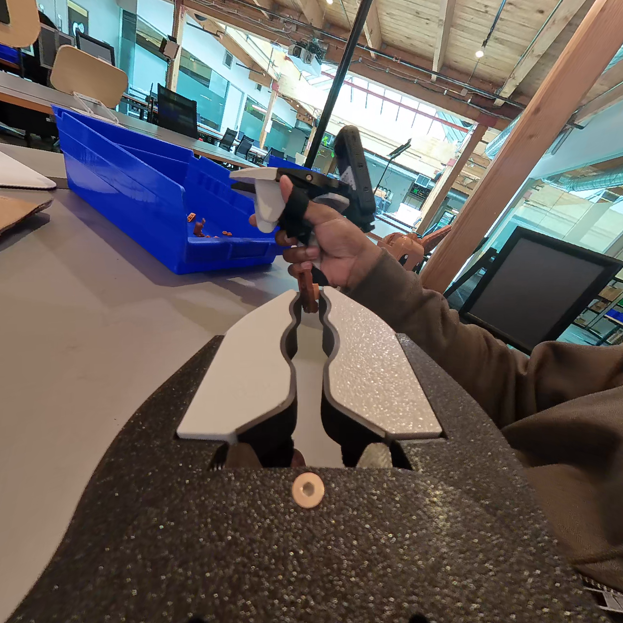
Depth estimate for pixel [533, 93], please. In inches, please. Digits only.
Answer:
164
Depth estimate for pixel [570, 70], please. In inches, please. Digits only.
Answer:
48
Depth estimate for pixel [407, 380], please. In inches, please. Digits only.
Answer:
3
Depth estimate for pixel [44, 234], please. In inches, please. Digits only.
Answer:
11
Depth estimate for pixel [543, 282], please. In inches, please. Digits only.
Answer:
29
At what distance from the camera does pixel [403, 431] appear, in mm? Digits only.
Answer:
64
